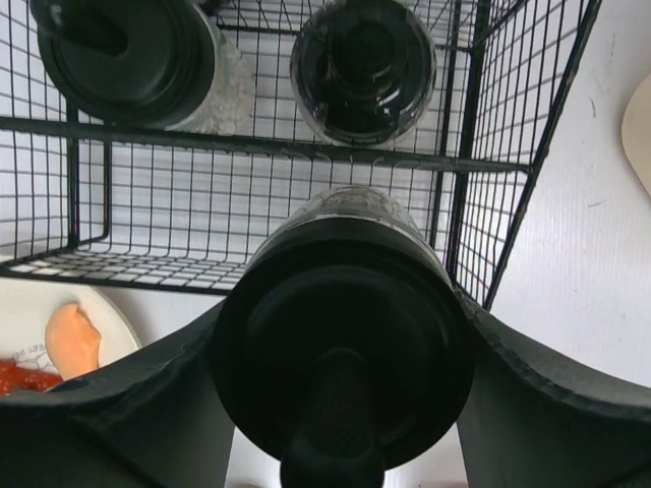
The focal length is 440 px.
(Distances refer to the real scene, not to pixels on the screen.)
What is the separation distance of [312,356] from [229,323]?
0.021 m

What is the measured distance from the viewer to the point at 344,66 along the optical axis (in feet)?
0.539

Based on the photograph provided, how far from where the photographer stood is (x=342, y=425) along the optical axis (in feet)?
0.254

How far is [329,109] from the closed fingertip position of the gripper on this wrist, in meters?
0.076

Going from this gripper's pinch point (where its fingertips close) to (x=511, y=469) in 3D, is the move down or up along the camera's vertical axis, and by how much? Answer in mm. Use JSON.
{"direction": "down", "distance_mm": 24}

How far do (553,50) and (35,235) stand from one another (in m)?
0.400

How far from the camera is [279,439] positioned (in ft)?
0.360

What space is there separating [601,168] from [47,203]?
403 mm

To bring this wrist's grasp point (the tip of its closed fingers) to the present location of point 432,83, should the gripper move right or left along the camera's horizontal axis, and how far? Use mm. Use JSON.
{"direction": "right", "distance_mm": 34}

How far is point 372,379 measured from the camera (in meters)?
0.103

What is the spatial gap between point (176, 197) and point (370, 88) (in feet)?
0.687

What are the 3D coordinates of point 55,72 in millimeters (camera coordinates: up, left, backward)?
(67, 105, -178)

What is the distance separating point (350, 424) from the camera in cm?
7.7

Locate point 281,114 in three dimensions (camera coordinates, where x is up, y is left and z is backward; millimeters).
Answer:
(91, 30, -311)

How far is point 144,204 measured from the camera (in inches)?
13.10

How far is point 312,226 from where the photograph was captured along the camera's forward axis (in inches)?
4.48

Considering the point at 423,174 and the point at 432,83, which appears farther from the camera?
the point at 423,174

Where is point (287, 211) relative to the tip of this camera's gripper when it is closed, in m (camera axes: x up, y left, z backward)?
(0.043, 0.035, -0.175)

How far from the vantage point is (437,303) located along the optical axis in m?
0.100

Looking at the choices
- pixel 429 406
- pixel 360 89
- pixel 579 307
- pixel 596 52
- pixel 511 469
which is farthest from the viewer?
pixel 579 307

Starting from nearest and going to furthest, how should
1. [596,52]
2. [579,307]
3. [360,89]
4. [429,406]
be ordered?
[429,406]
[360,89]
[596,52]
[579,307]

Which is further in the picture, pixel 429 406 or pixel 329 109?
pixel 329 109

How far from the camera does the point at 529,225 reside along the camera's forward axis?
31.5 centimetres

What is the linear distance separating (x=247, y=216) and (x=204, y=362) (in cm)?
23.6

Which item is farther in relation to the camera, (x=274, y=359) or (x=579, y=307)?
(x=579, y=307)

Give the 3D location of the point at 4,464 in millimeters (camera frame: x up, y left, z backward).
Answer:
(-23, 34, -48)

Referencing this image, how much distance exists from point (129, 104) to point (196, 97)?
0.026 metres
